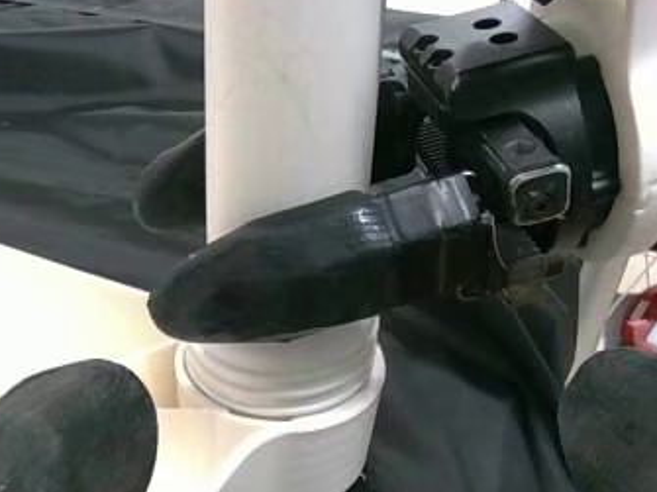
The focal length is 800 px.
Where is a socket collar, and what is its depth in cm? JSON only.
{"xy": [277, 394], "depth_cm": 19.2}
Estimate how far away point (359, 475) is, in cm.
22.0
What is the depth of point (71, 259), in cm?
30.1
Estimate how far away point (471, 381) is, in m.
0.256
